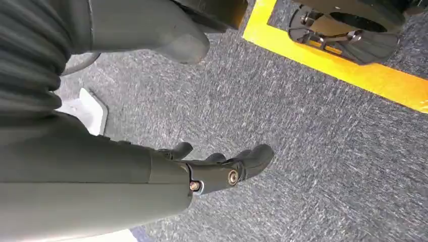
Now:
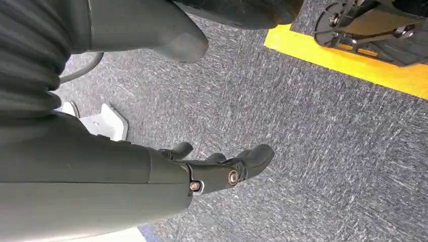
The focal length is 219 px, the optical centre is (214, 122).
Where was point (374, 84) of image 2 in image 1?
[338, 80]
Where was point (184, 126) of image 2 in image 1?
[165, 113]
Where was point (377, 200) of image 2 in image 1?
[335, 183]
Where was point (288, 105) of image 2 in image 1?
[263, 96]
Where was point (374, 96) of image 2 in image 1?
[337, 90]
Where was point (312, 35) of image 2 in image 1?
[287, 31]
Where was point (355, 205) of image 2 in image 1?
[317, 188]
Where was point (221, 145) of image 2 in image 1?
[199, 132]
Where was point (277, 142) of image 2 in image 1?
[252, 131]
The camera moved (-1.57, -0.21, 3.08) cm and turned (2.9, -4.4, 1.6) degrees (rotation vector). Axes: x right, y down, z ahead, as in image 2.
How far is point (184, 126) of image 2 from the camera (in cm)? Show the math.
Same point in image 1: (165, 113)
Lens distortion: small
Corrected for the turn = (165, 113) rotated by (-2.9, 4.4, -1.6) degrees = (182, 125)
Shift in x = 182 - 184 = -2 px, too small to triangulate
Depth ≈ 98.2 cm
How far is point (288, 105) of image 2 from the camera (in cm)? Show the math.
Same point in image 1: (263, 96)
Lens distortion: small
Corrected for the turn = (263, 96) rotated by (-2.9, 4.4, -1.6) degrees = (280, 105)
Shift in x = 280 - 288 = -8 px, too small to triangulate
Depth ≈ 64.2 cm
